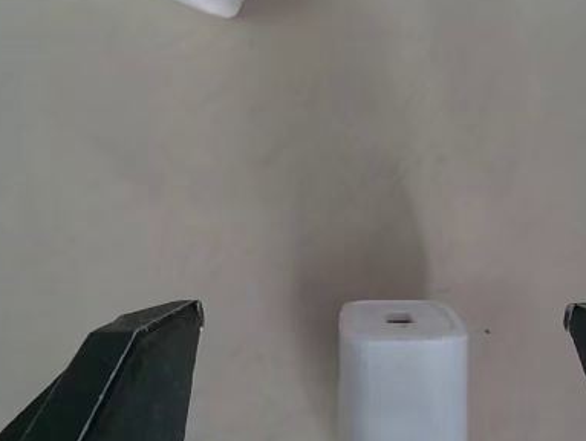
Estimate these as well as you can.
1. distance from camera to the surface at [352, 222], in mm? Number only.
145
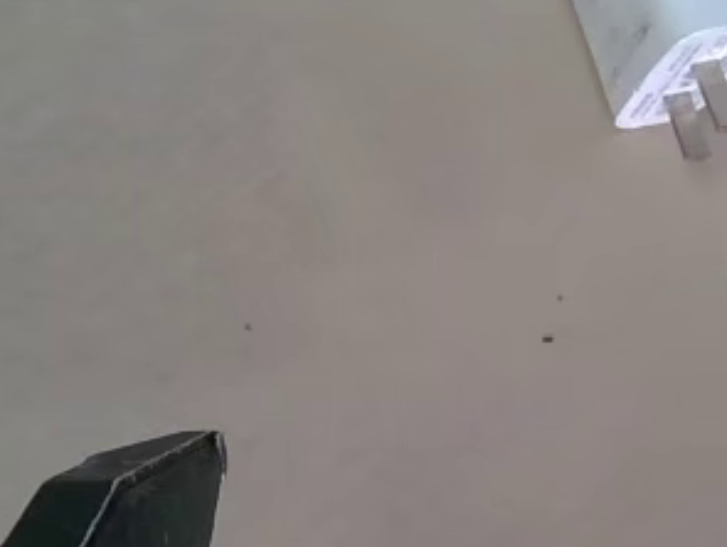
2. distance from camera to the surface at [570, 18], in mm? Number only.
224
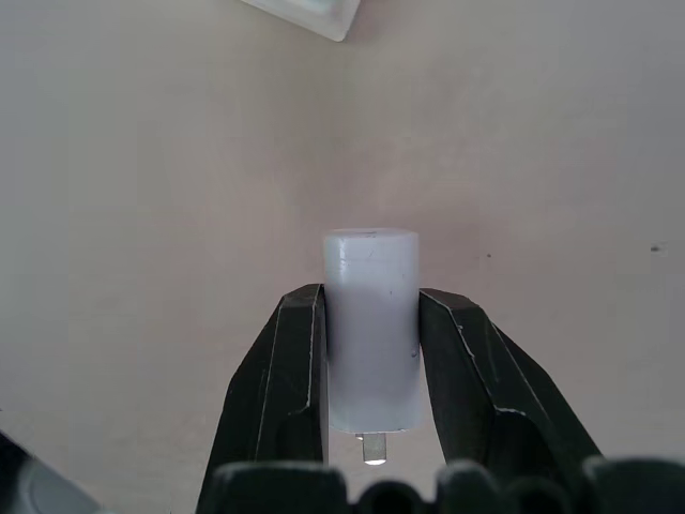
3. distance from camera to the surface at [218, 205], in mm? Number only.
160
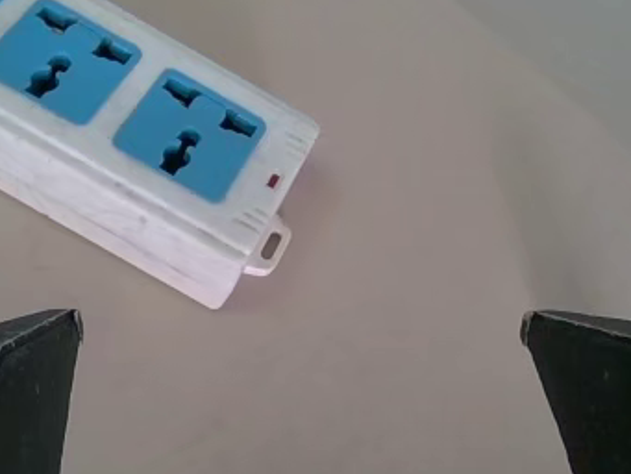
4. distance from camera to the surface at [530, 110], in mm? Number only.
334
